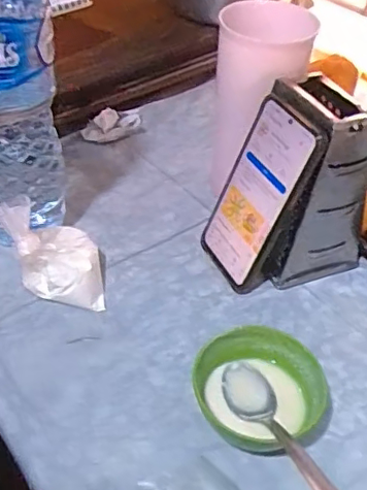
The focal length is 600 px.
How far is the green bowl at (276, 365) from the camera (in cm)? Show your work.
Edge pixels: (192, 388), (329, 388)
Actual size ≈ 10.2 cm
Size in pixels = 329 − 192 = 137 px
Depth = focal length × actual size ÷ size in pixels = 600 × 10.2 ÷ 137 = 44.7 cm
